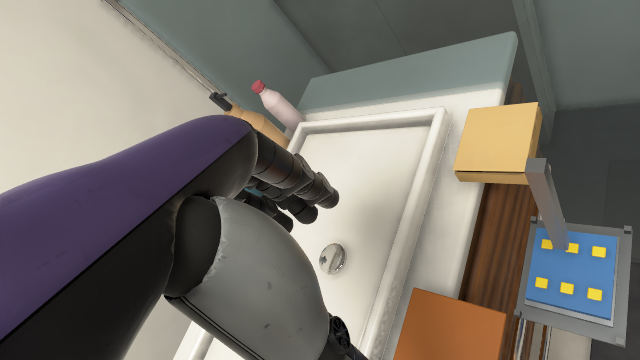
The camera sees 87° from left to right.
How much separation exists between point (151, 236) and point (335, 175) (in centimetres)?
60.3

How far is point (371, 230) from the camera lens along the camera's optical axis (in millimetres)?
576

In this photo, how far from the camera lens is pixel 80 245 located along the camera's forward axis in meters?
0.085

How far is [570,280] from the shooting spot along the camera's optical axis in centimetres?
37.8

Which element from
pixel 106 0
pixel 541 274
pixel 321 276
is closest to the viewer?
pixel 541 274

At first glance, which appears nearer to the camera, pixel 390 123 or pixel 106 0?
pixel 390 123

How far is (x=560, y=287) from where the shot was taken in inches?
14.90

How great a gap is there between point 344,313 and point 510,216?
0.392 m

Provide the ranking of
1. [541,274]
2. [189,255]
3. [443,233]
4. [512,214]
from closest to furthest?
[189,255] < [541,274] < [443,233] < [512,214]

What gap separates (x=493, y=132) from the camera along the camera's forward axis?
0.516 meters

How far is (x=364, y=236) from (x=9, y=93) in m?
0.789

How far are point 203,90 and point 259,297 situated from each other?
99.8 centimetres

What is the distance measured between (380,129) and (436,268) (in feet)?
1.007

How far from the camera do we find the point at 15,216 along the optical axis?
83 mm

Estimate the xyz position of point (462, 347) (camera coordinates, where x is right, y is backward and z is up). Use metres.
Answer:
(0.168, -0.397, -0.197)

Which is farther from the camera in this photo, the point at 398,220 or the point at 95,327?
the point at 398,220

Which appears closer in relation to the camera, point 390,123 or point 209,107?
point 390,123

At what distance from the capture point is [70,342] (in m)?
0.077

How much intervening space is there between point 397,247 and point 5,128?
825 millimetres

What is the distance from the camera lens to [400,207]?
22.22 inches

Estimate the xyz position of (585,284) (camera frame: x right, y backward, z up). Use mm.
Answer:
(290, -369, -114)

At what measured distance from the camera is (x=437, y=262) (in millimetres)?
506

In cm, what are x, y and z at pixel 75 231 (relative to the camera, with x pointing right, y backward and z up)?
(-6.3, -8.7, -1.3)
